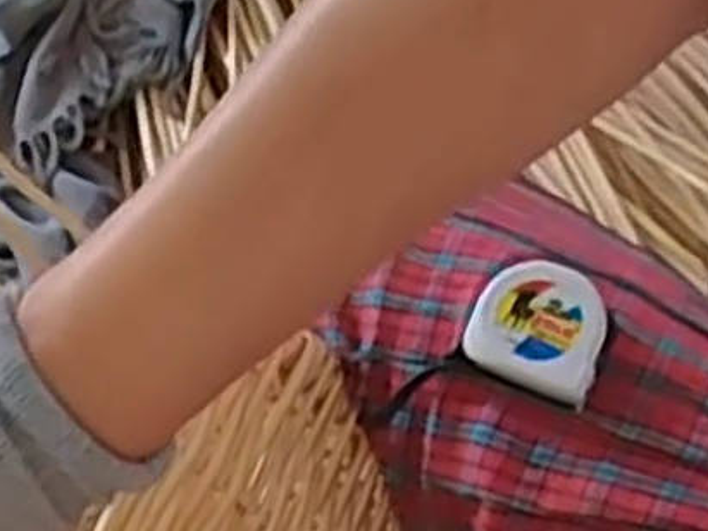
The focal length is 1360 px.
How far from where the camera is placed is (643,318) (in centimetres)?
57.9

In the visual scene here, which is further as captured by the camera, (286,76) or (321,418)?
(321,418)

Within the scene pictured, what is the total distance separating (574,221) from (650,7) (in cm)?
32.2

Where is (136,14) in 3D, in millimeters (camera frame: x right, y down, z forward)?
(-181, -209, 1119)

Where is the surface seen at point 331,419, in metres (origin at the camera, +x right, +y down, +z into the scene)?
(-0.010, 0.068, 0.598)

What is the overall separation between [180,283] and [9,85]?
79.3 cm

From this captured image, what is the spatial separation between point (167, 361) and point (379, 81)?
91 millimetres

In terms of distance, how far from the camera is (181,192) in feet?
1.131

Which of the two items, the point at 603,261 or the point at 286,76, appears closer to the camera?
the point at 286,76

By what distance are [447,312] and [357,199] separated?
24.7 cm

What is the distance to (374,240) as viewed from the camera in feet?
1.142

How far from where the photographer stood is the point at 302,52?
0.332m

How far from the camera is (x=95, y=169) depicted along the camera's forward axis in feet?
3.484

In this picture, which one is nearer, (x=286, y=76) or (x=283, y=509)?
(x=286, y=76)

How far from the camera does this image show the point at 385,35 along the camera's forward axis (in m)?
0.323

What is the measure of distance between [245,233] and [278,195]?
0.013 meters

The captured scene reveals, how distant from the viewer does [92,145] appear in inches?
42.19

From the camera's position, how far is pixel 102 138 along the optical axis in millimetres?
1076

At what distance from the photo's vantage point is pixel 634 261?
2.012 feet

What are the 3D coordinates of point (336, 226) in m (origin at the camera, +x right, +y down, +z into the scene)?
(-0.005, -0.010, 0.345)

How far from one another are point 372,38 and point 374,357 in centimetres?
27.8
